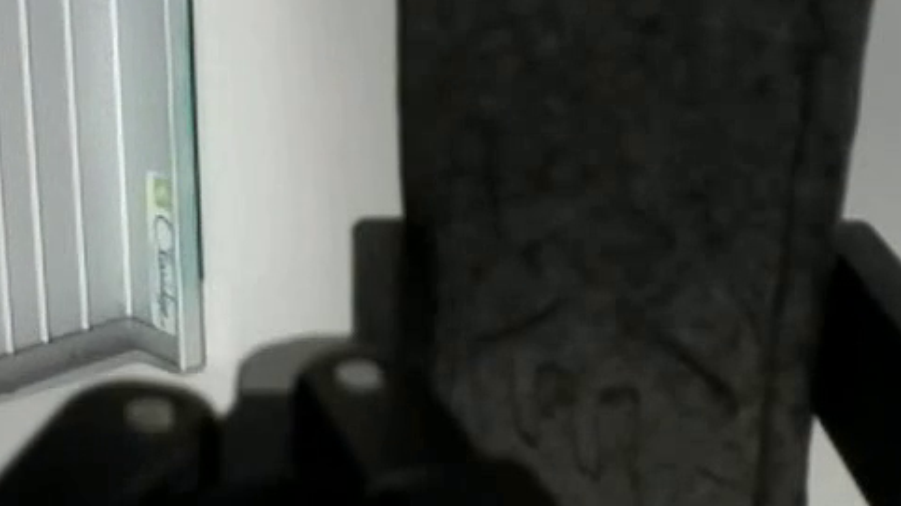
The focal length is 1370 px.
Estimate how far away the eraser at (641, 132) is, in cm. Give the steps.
Actual span ≈ 4.7 cm
Endpoints: (399, 121), (849, 142)
Span in pixels = √((849 - 399)² + (142 - 121)²) = 450 px
Depth = focal length × actual span / span in pixels = 1370 × 4.7 / 450 = 14.3 cm
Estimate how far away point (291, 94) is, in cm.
36.6
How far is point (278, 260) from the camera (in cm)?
38.0
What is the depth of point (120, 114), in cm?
39.7
